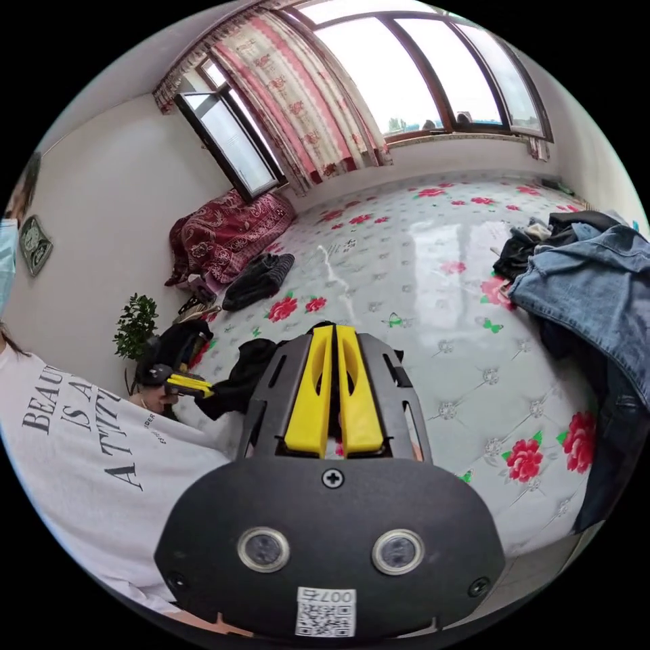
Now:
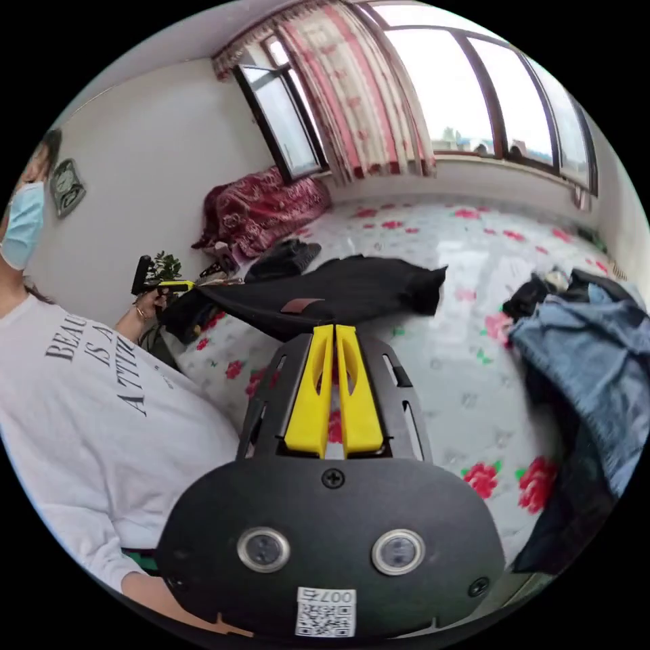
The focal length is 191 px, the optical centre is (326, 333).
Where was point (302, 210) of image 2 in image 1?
[269, 227]
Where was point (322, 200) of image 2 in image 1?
[286, 212]
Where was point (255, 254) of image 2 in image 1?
[229, 280]
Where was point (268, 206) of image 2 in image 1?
[233, 228]
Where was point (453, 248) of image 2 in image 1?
[426, 226]
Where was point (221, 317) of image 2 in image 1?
[206, 350]
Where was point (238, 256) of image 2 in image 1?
[213, 285]
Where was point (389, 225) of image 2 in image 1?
[358, 220]
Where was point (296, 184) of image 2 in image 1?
[257, 202]
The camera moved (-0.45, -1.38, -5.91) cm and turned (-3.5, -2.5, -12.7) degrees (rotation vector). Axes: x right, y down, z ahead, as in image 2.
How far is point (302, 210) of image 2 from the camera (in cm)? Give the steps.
In image 1: (269, 227)
Lens distortion: too large to triangulate
Depth ≈ 162.7 cm
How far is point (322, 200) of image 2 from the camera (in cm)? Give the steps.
In image 1: (286, 212)
Lens distortion: too large to triangulate
Depth ≈ 175.9 cm
